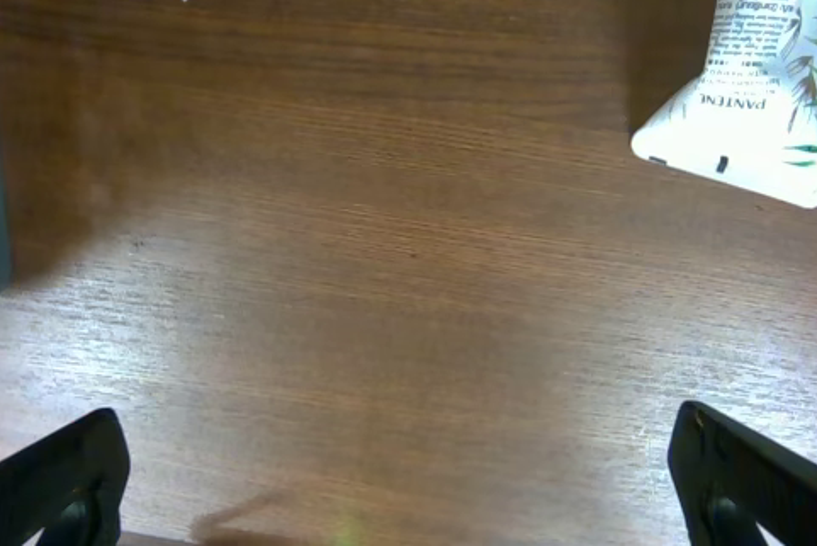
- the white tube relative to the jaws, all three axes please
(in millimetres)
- 126 millimeters right, 19 millimeters up and 131 millimeters forward
